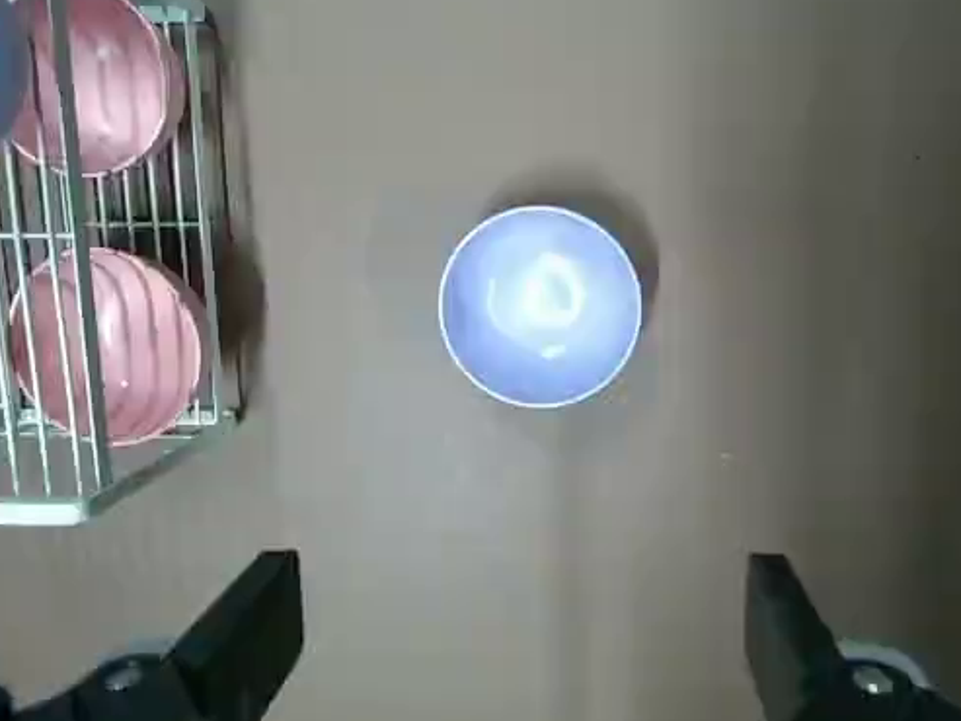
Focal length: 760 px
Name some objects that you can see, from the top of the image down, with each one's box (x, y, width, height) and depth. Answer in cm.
- blue bowl: [439, 207, 202, 202]; 55.1 cm
- pink bowl: [10, 247, 199, 199]; 51.2 cm

